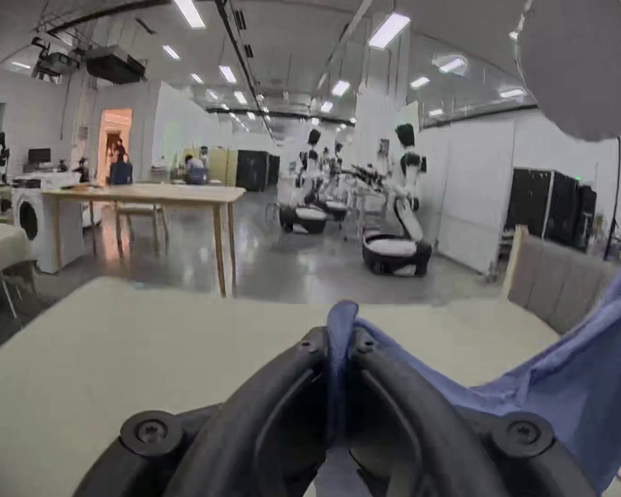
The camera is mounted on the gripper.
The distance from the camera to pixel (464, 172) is 8.5 feet.
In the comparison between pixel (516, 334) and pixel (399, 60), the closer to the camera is pixel (516, 334).
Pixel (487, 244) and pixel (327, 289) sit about 6.1 feet from each other.
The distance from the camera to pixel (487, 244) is 7.8 feet.
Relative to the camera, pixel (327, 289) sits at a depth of 7.1 feet.
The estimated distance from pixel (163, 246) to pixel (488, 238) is 12.2 feet.
